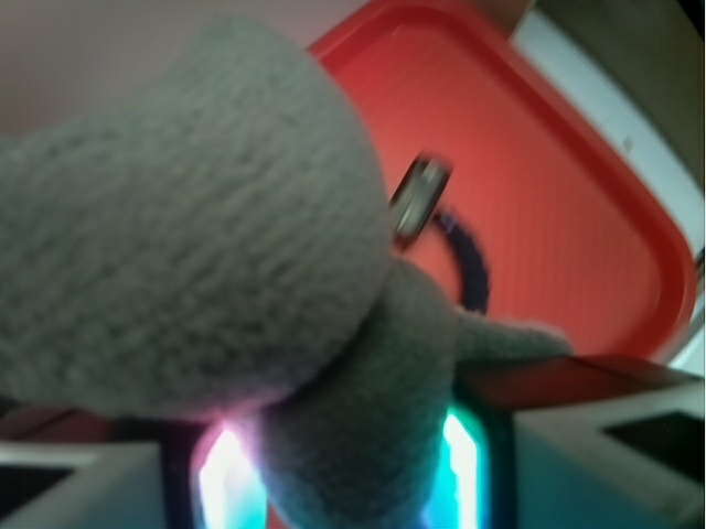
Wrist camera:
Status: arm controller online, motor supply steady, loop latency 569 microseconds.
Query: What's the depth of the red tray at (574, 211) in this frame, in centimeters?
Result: 23.4 cm or so.
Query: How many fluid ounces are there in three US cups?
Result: There are 24 US fluid ounces in three US cups.
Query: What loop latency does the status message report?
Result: 569 microseconds
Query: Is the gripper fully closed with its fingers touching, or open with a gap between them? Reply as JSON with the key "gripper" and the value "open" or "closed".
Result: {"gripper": "open"}
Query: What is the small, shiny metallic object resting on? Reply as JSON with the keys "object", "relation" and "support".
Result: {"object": "small shiny metallic object", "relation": "on", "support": "red tray"}
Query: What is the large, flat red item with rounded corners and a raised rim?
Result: A tray
